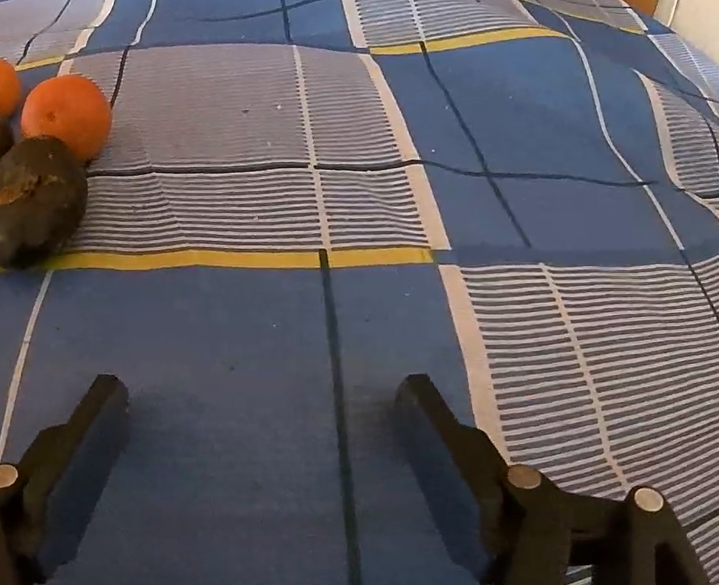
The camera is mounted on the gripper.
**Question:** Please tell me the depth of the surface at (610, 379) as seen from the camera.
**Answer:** 13.5 centimeters

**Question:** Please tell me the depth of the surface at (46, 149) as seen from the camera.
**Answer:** 12.4 centimeters

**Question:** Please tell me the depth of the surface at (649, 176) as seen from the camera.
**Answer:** 21.1 centimeters

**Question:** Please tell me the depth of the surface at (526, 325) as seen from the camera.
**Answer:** 14.5 centimeters

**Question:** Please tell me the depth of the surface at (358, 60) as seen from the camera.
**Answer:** 23.1 centimeters

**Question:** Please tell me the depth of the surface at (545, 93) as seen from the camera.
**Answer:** 22.9 centimeters

